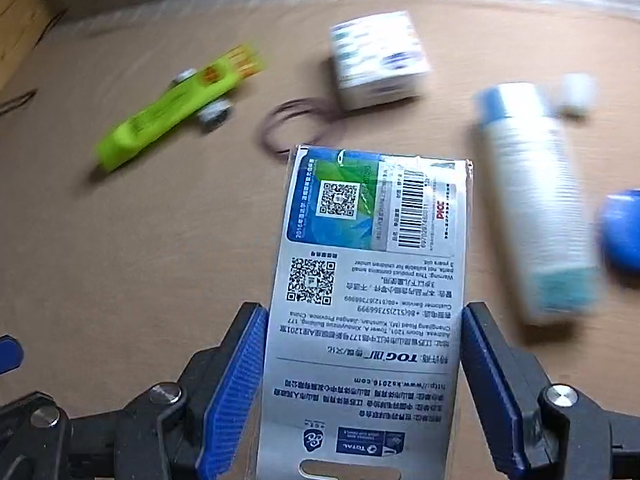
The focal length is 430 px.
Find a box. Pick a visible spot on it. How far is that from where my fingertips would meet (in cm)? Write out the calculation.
Where the fingertips would meet: pixel (365, 319), depth ≈ 12.9 cm
Box: pixel (380, 59), depth ≈ 27.9 cm
Forward = object depth − fingertip depth = 27.9 − 12.9 = 15.0 cm
Right of the fingertips ≈ 1.2 cm
Down from the fingertips ≈ -13.3 cm
Distance = √(forward² + right² + down²) = √(15.0² + 1.2² + (-13.3)²) = 20.1 cm
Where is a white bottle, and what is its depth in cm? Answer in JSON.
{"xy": [550, 241], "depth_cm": 19.8}
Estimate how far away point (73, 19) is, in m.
0.532
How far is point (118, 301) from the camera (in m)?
0.255
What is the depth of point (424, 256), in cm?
11.4
